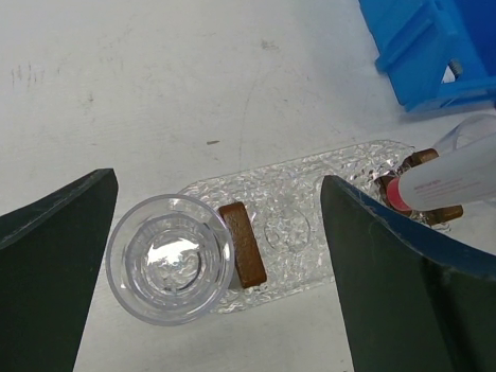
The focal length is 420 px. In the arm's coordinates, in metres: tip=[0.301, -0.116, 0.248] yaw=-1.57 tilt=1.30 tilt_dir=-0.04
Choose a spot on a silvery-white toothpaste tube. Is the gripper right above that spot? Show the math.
Silvery-white toothpaste tube: pixel (495, 166)
Spot straight below the gripper: (189, 244)
Offset right in the picture ≈ 0.158 m
Offset up in the picture ≈ 0.032 m
Picture right, in the arm's axes = (cos(yaw), sin(yaw)) = (cos(-1.57), sin(-1.57)) = (0.001, -1.000)
Picture up, in the arm's axes = (-sin(yaw), cos(yaw)) = (1.000, 0.001)
Move = offset right · picture right + offset up · picture up = 0.158 · (0.001, -1.000) + 0.032 · (1.000, 0.001) = (0.032, -0.158) m
New position = tip + move = (0.301, -0.116) + (0.032, -0.158) = (0.333, -0.274) m
Length of the move = √(0.032² + (-0.158)²) = 0.161 m
Lined up (within 0.02 m)? 0.161 ≥ 0.02, so no
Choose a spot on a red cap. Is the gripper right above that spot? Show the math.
Red cap: pixel (394, 197)
Spot straight below the gripper: (189, 244)
Offset right in the picture ≈ 0.154 m
Offset up in the picture ≈ 0.041 m
Picture right, in the arm's axes = (cos(yaw), sin(yaw)) = (cos(-1.57), sin(-1.57)) = (0.001, -1.000)
Picture up, in the arm's axes = (-sin(yaw), cos(yaw)) = (1.000, 0.001)
Move = offset right · picture right + offset up · picture up = 0.154 · (0.001, -1.000) + 0.041 · (1.000, 0.001) = (0.041, -0.154) m
New position = tip + move = (0.301, -0.116) + (0.041, -0.154) = (0.342, -0.270) m
Length of the move = √(0.041² + (-0.154)²) = 0.159 m
Lined up (within 0.02 m)? 0.159 ≥ 0.02, so no
